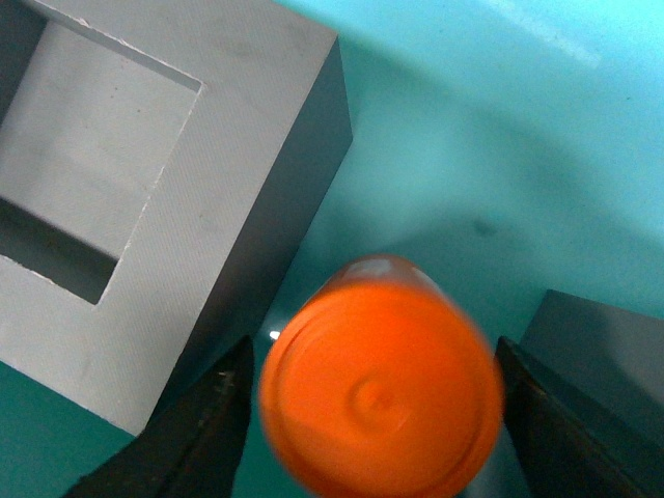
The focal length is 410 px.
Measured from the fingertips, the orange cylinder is 1 inch away.
